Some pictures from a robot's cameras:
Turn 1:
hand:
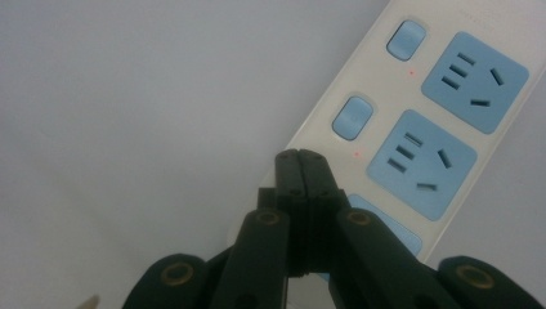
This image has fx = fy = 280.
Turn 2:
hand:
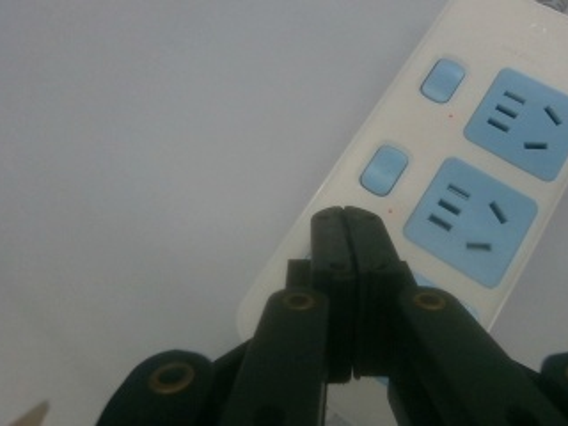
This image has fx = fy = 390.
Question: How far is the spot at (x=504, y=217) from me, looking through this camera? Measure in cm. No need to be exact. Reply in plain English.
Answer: Measured from the camera, the spot at (x=504, y=217) is 12 centimeters away.

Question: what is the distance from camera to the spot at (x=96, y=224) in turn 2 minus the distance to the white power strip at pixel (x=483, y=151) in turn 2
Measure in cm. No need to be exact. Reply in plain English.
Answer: Compared with the white power strip at pixel (x=483, y=151) in turn 2, the spot at (x=96, y=224) in turn 2 is farther from the lens by 4 centimeters.

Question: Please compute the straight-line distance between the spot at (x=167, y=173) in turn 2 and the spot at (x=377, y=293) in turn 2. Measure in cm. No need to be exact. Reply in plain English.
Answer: Straight-line distance, the spot at (x=167, y=173) in turn 2 to the spot at (x=377, y=293) in turn 2: 13 centimeters.

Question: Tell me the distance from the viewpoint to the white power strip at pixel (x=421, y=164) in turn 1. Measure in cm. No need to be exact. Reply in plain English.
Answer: Looking through the camera, the white power strip at pixel (x=421, y=164) in turn 1 is about 11 centimeters away.

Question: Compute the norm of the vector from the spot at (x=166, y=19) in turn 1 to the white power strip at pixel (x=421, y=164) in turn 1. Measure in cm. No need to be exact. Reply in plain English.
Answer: The actual distance between the spot at (x=166, y=19) in turn 1 and the white power strip at pixel (x=421, y=164) in turn 1 is close to 15 centimeters.

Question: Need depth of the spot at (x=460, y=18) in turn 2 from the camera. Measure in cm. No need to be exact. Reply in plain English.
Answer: The spot at (x=460, y=18) in turn 2 appears at a camera distance of 15 centimeters.

